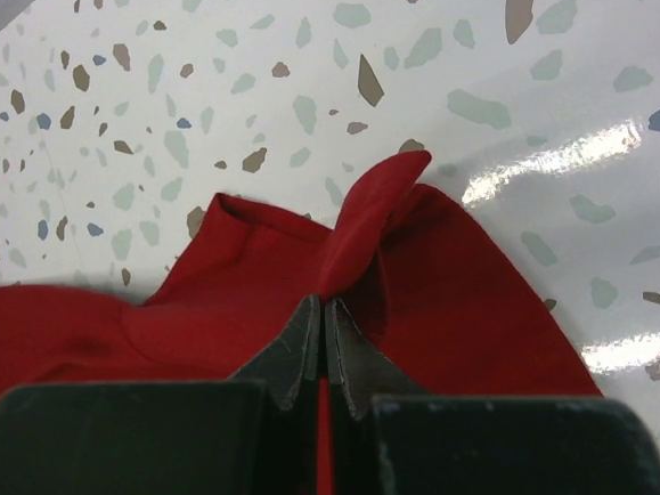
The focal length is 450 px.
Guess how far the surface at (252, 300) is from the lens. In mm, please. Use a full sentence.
The distance from the camera to the surface at (252, 300) is 259 mm.

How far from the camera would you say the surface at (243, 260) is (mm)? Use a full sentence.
The estimated depth of the surface at (243, 260) from the camera is 266 mm.

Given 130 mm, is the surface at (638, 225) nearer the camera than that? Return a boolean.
false

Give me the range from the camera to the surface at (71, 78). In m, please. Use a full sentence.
From where the picture was taken, the surface at (71, 78) is about 0.314 m away.

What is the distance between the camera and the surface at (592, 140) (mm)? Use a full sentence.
The surface at (592, 140) lies at roughly 196 mm from the camera.

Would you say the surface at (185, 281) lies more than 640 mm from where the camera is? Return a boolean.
false

